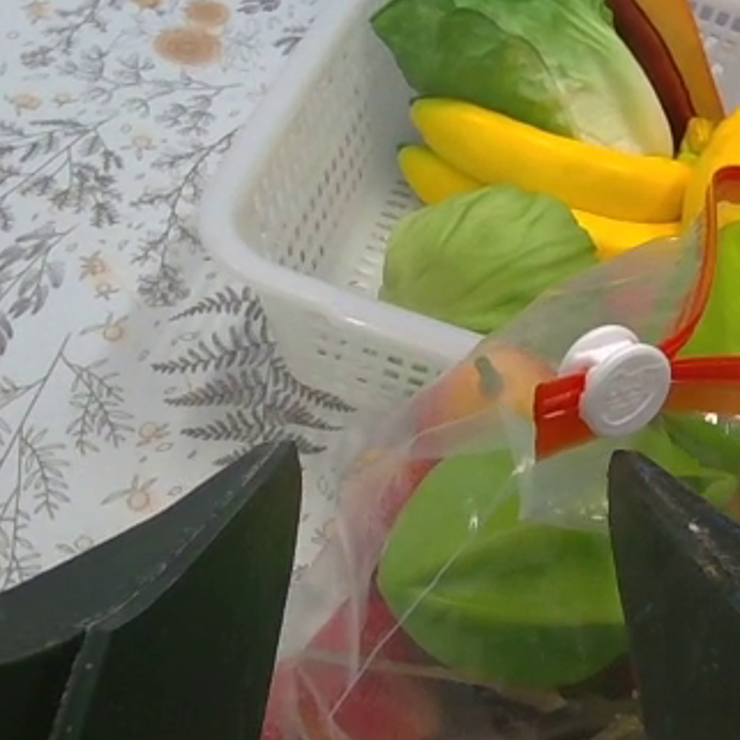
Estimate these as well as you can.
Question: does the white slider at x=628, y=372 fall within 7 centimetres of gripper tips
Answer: yep

